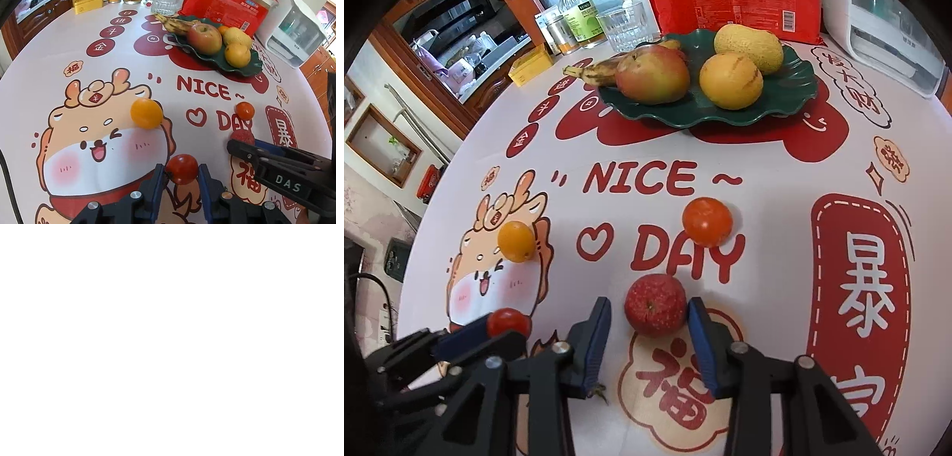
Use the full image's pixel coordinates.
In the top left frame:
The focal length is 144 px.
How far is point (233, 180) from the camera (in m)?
0.17
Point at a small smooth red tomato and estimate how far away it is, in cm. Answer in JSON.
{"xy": [182, 169], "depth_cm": 11.5}
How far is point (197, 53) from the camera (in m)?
0.23
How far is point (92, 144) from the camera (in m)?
0.14
